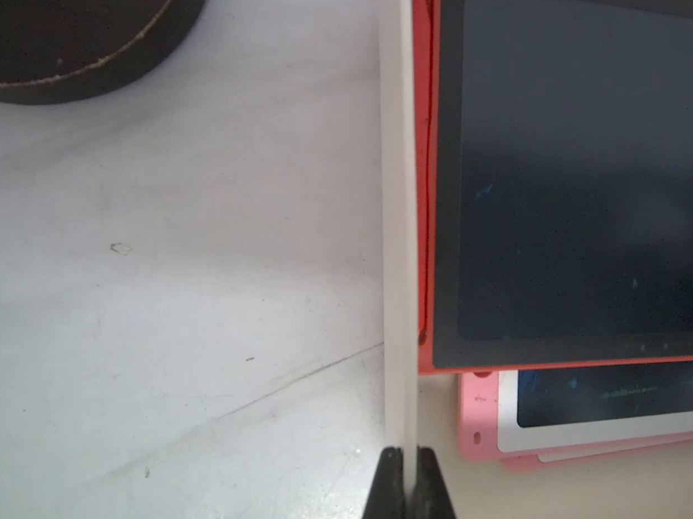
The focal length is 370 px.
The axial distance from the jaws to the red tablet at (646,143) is 8.3 centimetres.
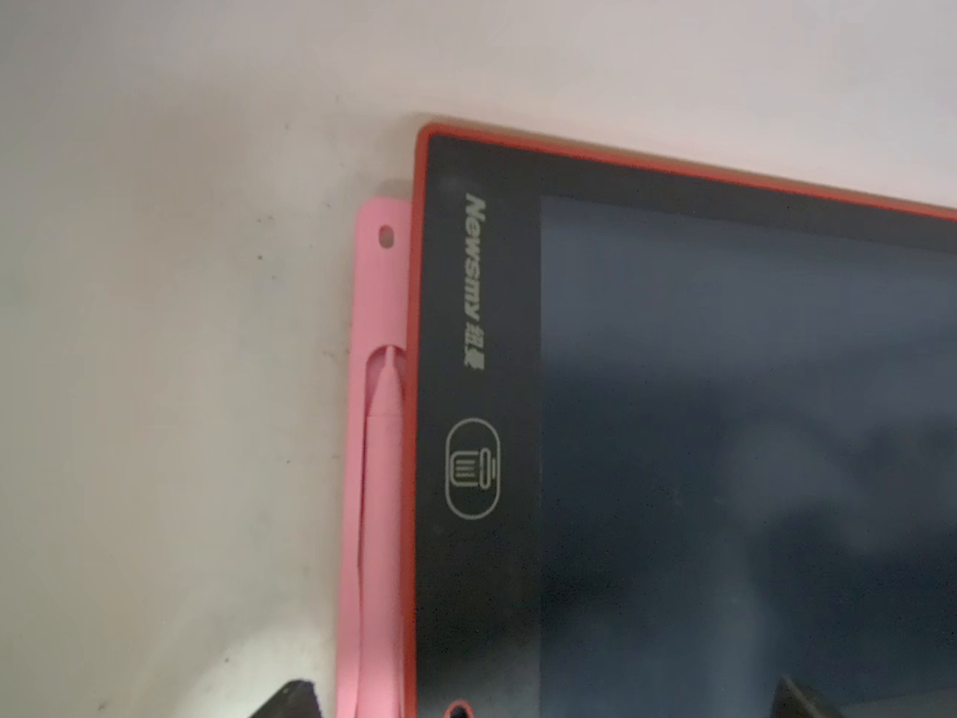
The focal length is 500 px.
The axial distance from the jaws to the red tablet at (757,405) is 5.6 centimetres.
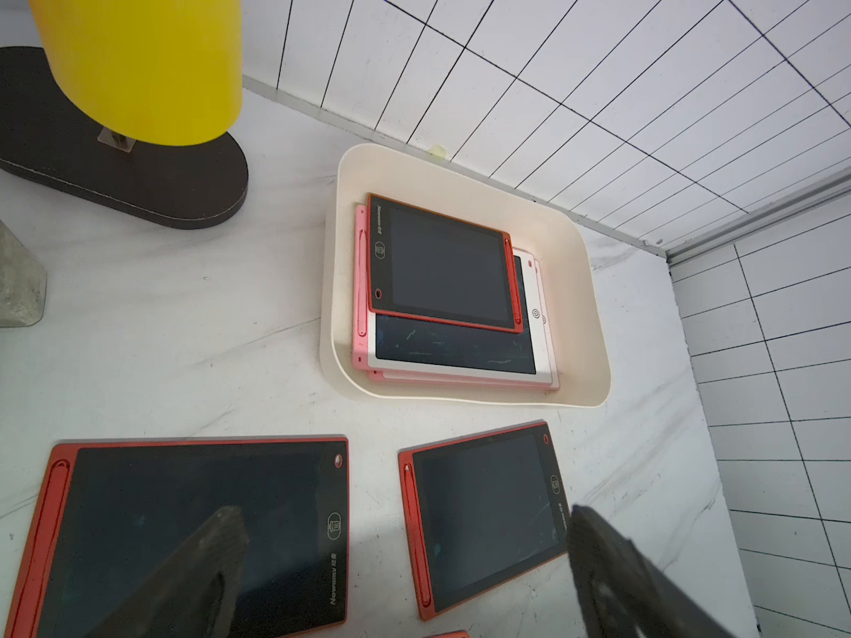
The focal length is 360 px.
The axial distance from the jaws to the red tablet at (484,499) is 21.1 centimetres.
